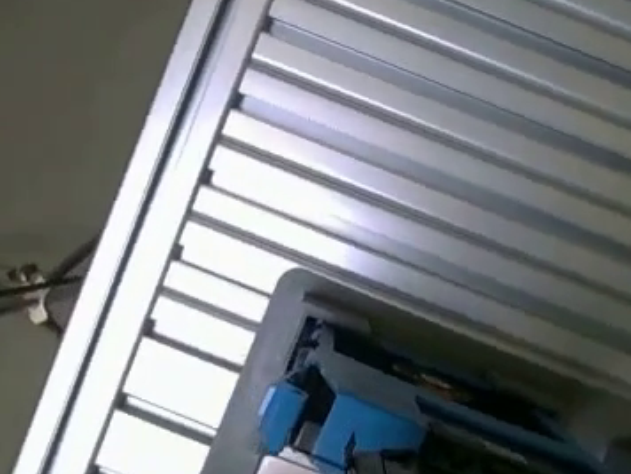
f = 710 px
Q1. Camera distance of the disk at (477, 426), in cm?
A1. 22.9

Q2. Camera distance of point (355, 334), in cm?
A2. 33.1

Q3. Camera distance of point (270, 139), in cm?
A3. 35.0

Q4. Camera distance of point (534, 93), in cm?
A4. 34.7

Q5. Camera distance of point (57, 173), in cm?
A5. 113.0

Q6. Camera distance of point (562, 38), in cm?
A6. 34.7

